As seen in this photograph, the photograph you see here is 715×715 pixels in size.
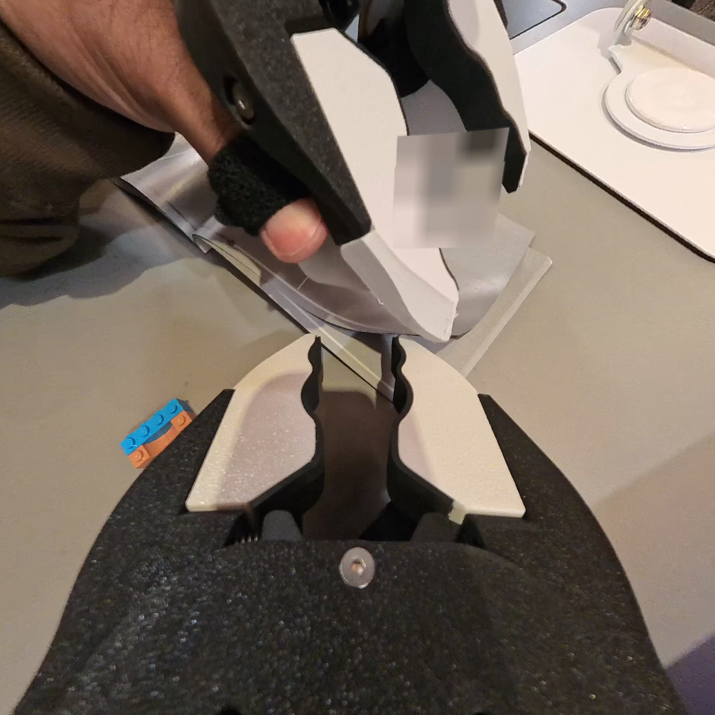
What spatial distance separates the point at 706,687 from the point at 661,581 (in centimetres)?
3.4

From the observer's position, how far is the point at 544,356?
161 millimetres

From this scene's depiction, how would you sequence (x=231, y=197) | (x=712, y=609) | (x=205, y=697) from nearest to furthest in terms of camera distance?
(x=205, y=697), (x=231, y=197), (x=712, y=609)

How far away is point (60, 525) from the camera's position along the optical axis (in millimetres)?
147

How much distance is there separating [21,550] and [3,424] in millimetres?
70

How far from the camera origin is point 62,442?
16.1 cm

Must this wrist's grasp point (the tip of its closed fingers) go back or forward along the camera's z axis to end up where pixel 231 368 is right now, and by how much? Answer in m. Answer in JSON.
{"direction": "forward", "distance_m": 0.025}

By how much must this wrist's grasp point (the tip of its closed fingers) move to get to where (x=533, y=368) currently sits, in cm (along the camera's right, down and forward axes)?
(9.3, 1.4, 1.5)

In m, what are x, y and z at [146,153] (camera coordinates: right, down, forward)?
(-0.090, -0.087, 0.128)

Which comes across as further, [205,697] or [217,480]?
[217,480]

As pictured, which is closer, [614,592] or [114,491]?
[614,592]

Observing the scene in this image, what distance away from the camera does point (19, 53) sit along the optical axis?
0.087 metres

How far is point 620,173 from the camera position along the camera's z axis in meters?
0.193

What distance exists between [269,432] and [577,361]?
0.162 meters

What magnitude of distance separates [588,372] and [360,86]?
0.164 m

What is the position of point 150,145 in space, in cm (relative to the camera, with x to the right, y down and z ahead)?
(-8.7, -8.9, 12.6)

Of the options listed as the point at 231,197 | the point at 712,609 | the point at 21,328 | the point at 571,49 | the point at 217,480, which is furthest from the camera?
the point at 571,49

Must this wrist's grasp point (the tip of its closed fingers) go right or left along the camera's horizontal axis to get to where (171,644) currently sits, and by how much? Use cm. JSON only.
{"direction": "left", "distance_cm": 2.5}

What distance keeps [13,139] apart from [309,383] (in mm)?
131

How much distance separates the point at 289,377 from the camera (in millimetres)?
99

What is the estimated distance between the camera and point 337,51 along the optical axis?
0.220 ft

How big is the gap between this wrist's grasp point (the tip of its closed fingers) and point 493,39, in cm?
12.1

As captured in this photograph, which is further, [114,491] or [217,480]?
[114,491]

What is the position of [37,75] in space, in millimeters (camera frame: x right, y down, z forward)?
(-97, -86, 91)

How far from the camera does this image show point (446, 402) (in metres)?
0.091

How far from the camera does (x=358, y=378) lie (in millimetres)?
164
